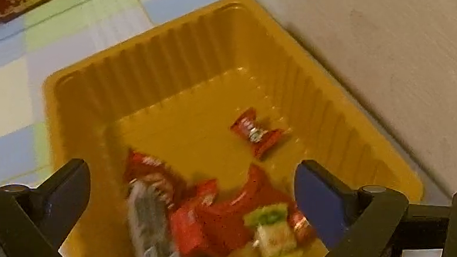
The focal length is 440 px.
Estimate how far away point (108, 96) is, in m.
0.418
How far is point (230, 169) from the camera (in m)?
0.355
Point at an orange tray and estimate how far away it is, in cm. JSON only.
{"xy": [165, 94], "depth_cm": 43.2}
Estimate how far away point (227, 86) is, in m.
0.426
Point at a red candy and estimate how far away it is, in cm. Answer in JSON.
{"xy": [263, 139], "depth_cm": 35.0}
